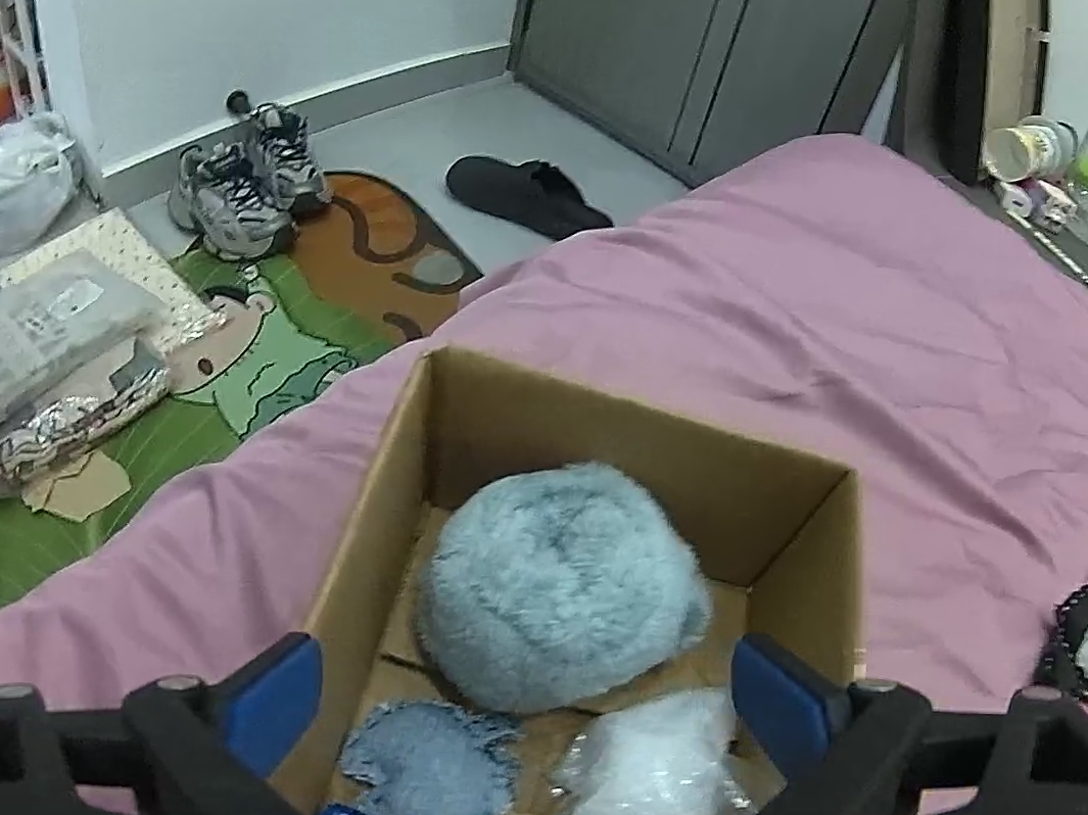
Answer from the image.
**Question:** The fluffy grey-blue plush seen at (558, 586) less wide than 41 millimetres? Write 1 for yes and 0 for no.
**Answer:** 0

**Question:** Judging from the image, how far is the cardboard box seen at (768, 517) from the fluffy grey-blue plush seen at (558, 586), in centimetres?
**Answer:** 9.0

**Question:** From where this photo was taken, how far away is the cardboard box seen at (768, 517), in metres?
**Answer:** 0.267

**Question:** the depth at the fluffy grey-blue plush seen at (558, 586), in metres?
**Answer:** 0.226

